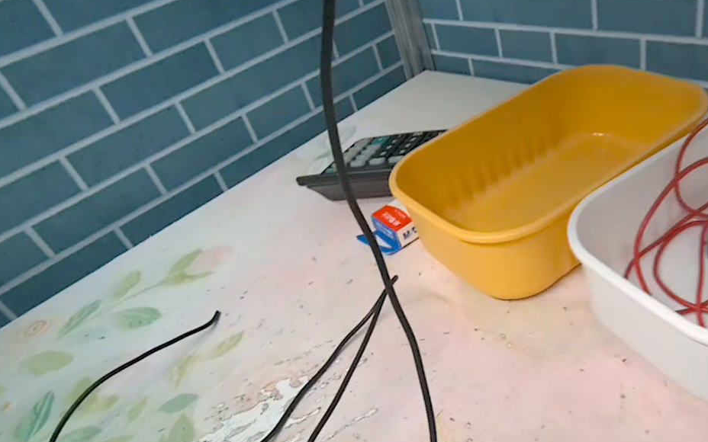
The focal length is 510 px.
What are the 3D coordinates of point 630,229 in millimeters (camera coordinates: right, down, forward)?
(192, 2, 331)

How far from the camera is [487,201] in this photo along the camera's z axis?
1.542ft

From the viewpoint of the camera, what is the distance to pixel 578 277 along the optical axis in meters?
0.35

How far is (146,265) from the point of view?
0.60m

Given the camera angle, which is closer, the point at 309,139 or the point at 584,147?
the point at 584,147

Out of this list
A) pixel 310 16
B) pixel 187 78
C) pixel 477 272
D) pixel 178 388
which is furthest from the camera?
pixel 310 16

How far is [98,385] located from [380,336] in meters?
0.23

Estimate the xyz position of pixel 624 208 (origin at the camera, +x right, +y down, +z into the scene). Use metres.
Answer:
(0.182, -0.011, 0.324)

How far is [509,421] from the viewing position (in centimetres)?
28.0

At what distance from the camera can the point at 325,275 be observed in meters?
0.47

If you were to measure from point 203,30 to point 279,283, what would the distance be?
1.112ft

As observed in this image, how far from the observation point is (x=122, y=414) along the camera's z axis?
419mm

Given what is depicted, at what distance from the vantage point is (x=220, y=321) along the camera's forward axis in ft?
1.55

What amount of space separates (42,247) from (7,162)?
81 millimetres

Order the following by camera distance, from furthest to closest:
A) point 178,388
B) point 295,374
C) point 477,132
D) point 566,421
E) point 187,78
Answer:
point 187,78 > point 477,132 > point 178,388 > point 295,374 > point 566,421

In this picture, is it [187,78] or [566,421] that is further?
[187,78]

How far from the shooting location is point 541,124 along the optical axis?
0.49m

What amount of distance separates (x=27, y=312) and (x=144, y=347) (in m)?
0.18

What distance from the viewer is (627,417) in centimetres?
25.0

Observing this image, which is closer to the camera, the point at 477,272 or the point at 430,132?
the point at 477,272

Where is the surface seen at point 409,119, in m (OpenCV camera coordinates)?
(0.075, -0.116, 0.684)

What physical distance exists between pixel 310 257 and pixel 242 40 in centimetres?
32.8

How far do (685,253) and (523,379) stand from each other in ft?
0.50
